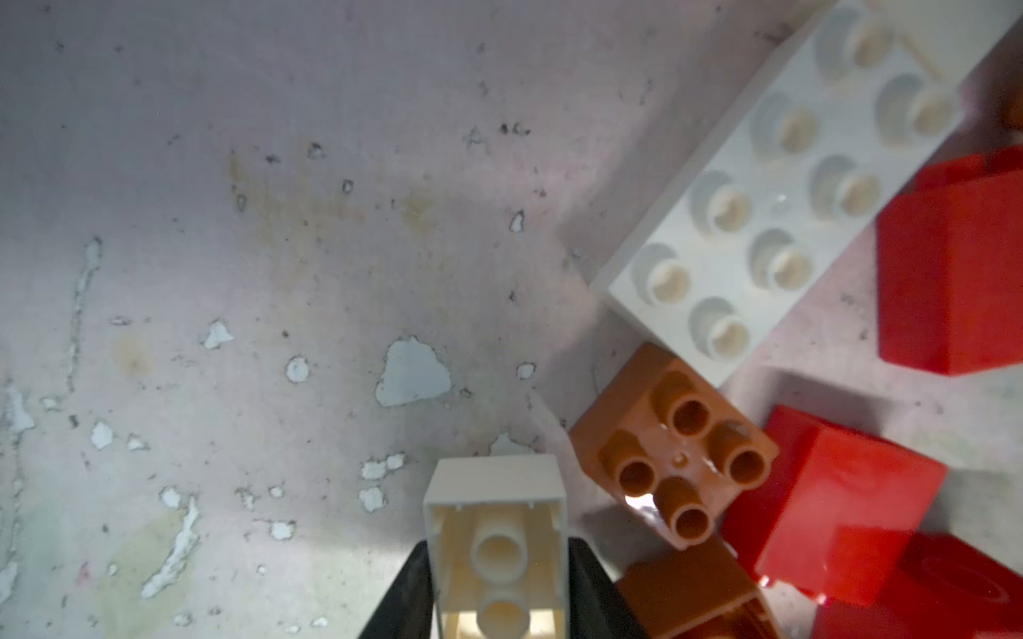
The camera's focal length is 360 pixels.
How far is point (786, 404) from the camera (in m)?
0.093
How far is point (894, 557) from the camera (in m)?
0.084
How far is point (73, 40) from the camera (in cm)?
8.3
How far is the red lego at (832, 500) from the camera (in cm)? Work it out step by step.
Real span ≈ 3.8 cm
Edge pixels: (793, 585), (863, 433)
Span in pixels = √((863 − 793)² + (585 − 433)²) = 167 px
Depth = focal length × real span / span in pixels = 360 × 3.8 / 167 = 8.2 cm
